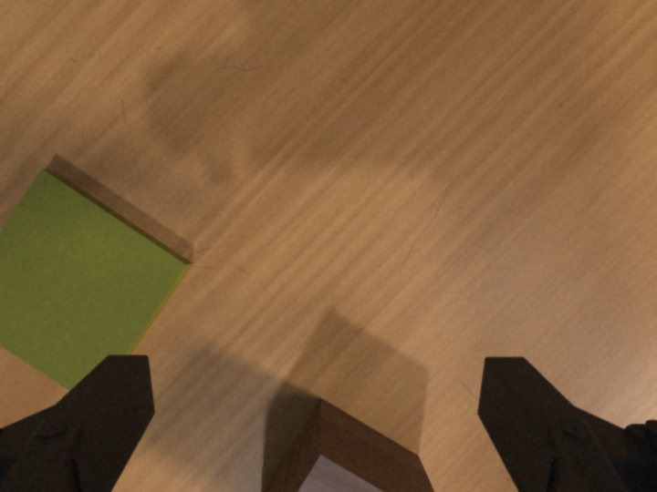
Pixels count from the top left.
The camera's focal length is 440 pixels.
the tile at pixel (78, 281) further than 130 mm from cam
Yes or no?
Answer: yes
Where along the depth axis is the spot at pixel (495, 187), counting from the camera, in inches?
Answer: Looks like 7.5 in.
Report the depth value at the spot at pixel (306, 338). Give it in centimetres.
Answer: Roughly 19.0 cm from the viewpoint.
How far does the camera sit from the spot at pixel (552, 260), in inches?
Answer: Around 7.5 in.
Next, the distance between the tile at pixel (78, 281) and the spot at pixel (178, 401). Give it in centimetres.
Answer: Just about 6.5 cm.
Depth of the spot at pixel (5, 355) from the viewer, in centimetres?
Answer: About 18.8 cm.
